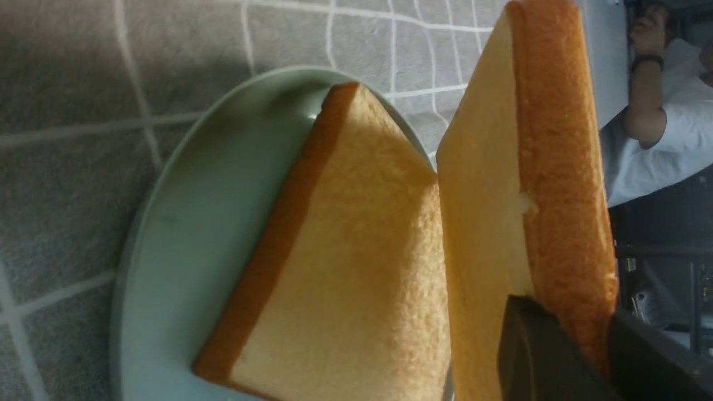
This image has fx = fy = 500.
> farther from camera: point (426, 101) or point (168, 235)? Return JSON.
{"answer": "point (426, 101)"}
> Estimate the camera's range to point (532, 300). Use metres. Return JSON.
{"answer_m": 0.110}
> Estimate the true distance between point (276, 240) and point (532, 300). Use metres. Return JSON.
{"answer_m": 0.078}
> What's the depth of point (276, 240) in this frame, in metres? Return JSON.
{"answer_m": 0.155}
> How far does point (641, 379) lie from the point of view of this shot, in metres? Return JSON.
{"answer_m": 0.090}
